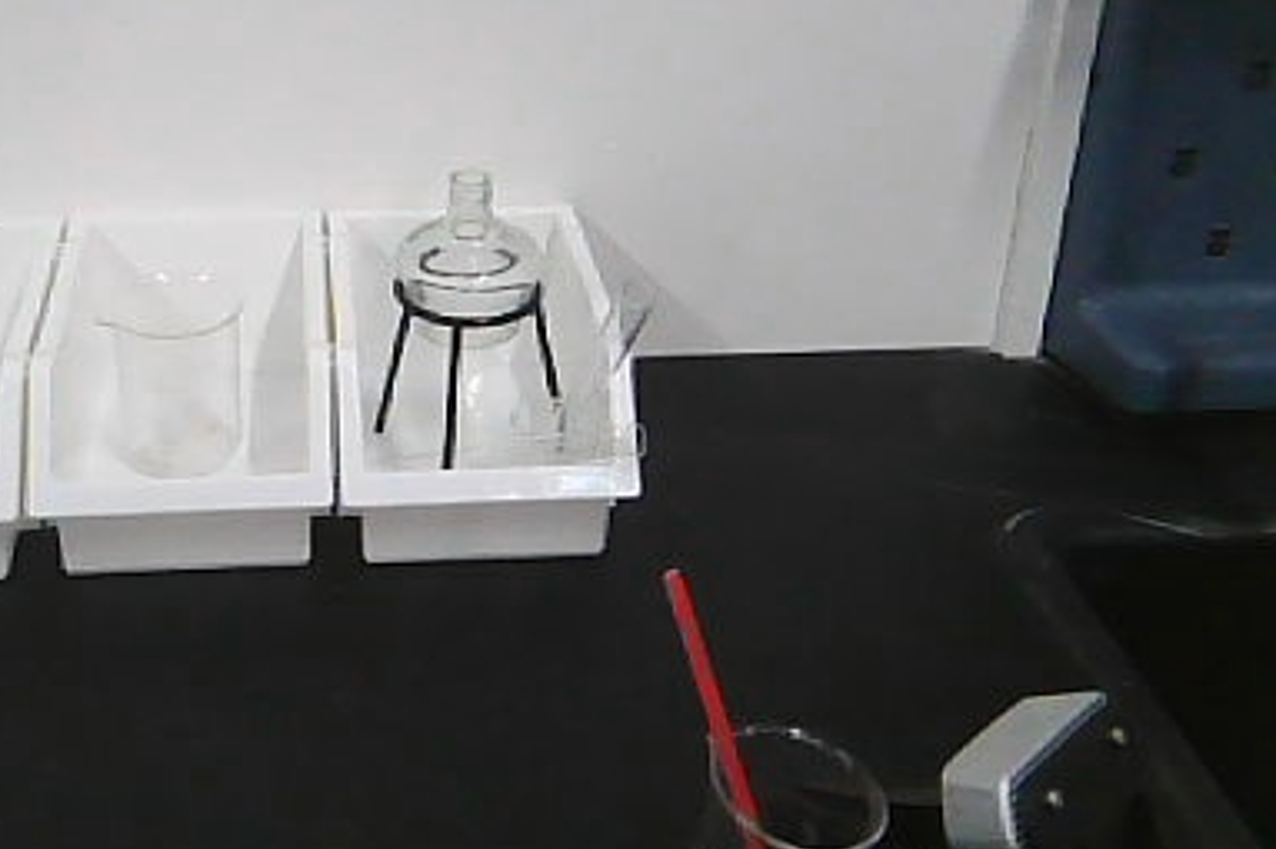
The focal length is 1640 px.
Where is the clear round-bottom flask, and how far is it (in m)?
(464, 281), 0.902 m
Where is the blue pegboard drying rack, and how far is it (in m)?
(1197, 278), 1.057 m
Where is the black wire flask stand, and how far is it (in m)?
(451, 367), 1.037 m
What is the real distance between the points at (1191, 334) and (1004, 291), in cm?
11.3
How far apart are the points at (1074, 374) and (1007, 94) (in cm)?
18.4
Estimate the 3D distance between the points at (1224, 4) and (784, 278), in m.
0.30
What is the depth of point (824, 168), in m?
1.03
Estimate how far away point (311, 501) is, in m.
0.83
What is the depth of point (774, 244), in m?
1.04
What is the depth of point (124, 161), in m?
0.99
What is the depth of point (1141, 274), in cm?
105.2
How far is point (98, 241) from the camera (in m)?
1.00
